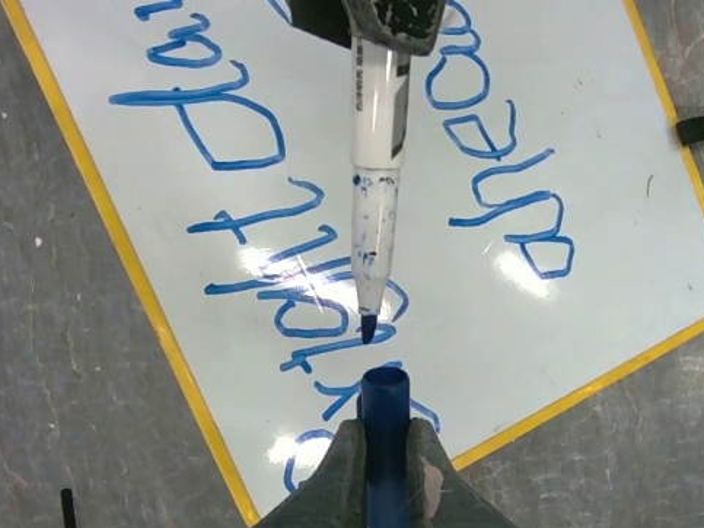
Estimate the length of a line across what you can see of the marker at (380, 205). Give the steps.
Real size ≈ 4.5 cm
Edges: (380, 47), (380, 305)
Size in the image = 305 - 47 = 258 px
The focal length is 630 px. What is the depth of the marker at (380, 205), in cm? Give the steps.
Depth = focal length × real size / size in the image = 630 × 4.5 / 258 = 11.0 cm
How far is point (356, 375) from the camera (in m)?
0.263
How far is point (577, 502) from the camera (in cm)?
41.7
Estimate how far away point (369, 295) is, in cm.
12.0
